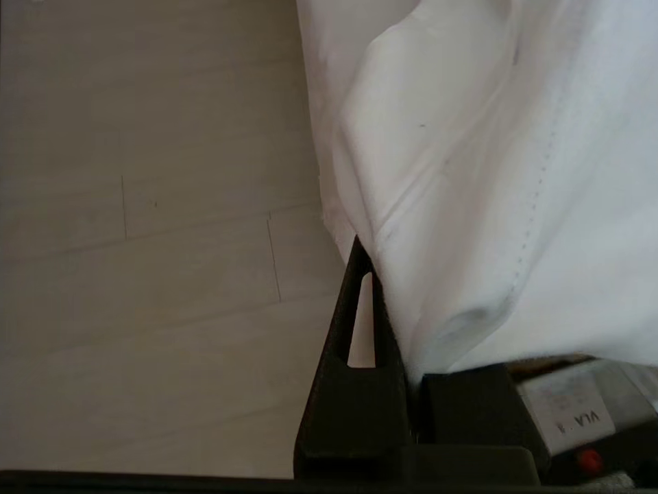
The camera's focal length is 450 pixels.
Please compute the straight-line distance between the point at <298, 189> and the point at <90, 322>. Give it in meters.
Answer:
approximately 0.493 meters
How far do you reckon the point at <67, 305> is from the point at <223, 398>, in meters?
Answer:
approximately 0.363 meters
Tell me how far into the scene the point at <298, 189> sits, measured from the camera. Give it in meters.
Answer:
approximately 0.983 meters
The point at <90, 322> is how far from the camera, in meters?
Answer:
approximately 0.898 meters
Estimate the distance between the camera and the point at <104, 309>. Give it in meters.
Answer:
approximately 0.907 meters
